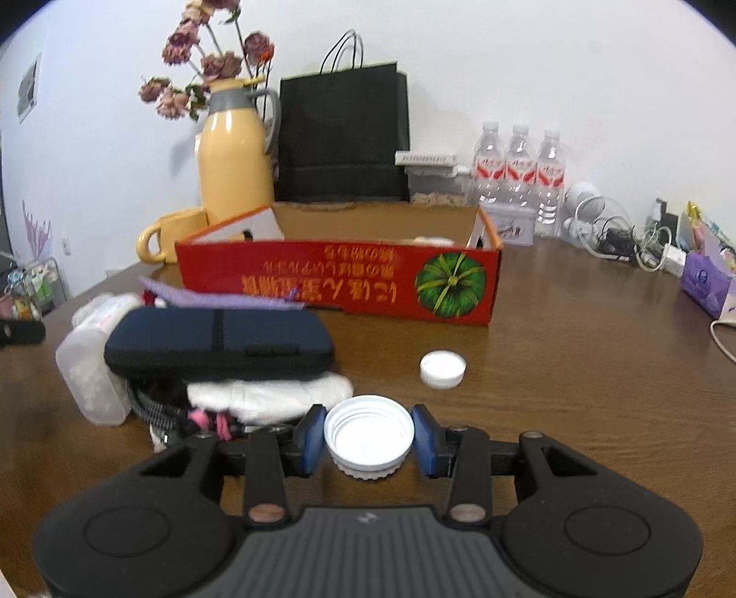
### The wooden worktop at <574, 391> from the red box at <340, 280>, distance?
210 millimeters.

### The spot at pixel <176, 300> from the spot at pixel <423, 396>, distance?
211 millimeters.

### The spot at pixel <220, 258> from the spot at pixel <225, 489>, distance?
240 millimeters.

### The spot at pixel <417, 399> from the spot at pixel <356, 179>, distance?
507 millimeters.

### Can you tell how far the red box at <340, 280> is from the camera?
296 millimeters.

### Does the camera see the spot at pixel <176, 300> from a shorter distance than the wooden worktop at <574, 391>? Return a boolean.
False

